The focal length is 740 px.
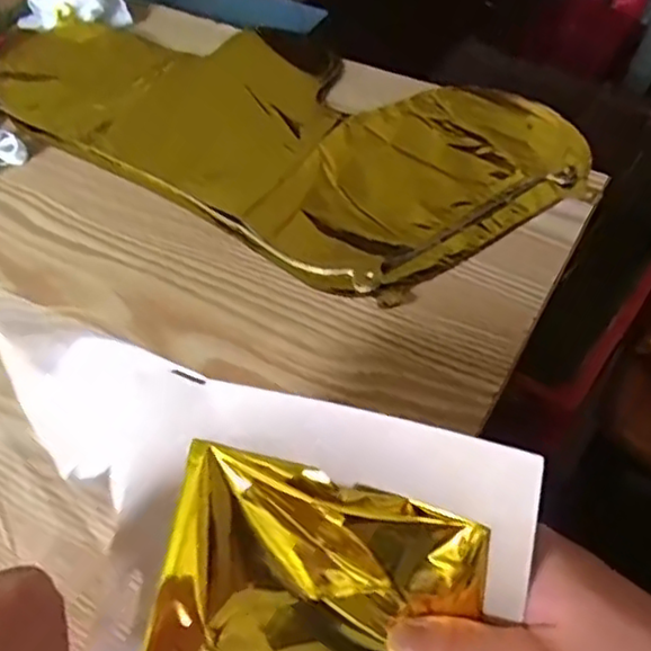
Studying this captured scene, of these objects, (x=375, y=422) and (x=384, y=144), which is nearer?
(x=375, y=422)

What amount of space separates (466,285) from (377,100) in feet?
0.655

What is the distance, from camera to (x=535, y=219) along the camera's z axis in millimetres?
460

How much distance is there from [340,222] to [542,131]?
6.36 inches

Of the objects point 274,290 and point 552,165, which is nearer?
point 274,290

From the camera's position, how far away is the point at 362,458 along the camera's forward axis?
0.271 meters

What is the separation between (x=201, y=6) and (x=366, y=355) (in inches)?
18.46

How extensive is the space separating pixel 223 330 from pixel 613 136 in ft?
2.472

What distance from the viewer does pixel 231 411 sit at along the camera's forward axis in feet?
0.948

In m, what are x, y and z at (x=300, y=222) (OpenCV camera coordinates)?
(-0.016, -0.064, 0.459)

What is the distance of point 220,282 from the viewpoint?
1.431 feet

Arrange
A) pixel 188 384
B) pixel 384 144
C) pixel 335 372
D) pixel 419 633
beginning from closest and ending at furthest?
pixel 419 633 → pixel 188 384 → pixel 335 372 → pixel 384 144

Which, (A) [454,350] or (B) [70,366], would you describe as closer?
(B) [70,366]

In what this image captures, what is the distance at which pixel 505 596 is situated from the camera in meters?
0.259

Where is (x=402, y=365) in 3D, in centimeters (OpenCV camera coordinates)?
(4.1, 2.1, 39.6)

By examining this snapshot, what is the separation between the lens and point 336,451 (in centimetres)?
27.4

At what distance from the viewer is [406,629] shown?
0.270 m

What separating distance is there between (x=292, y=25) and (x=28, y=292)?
0.382m

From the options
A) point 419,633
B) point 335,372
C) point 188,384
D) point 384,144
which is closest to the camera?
point 419,633

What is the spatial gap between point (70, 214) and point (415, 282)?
0.231 m

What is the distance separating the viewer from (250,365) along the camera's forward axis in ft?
1.316

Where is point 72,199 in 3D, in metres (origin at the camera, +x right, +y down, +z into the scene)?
(-0.169, -0.084, 0.490)

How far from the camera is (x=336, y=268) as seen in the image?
437mm
